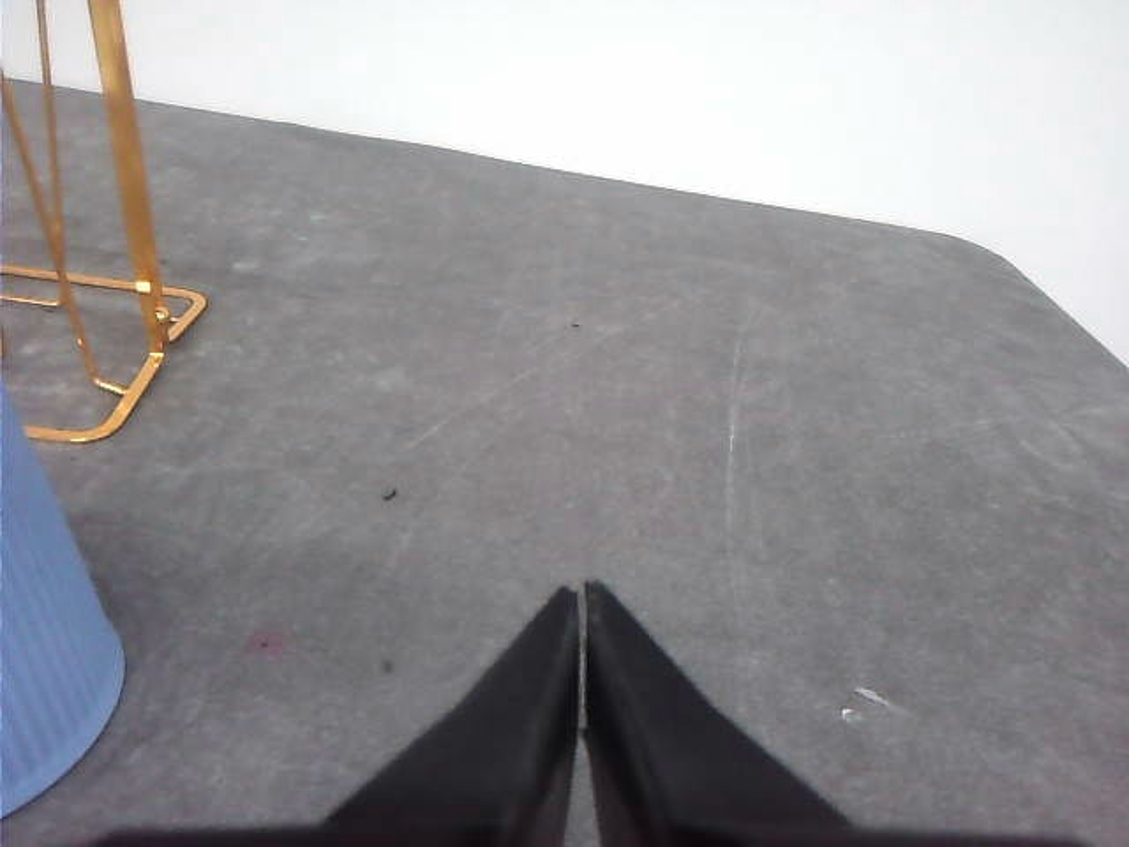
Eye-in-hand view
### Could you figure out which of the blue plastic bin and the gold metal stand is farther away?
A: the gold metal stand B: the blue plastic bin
A

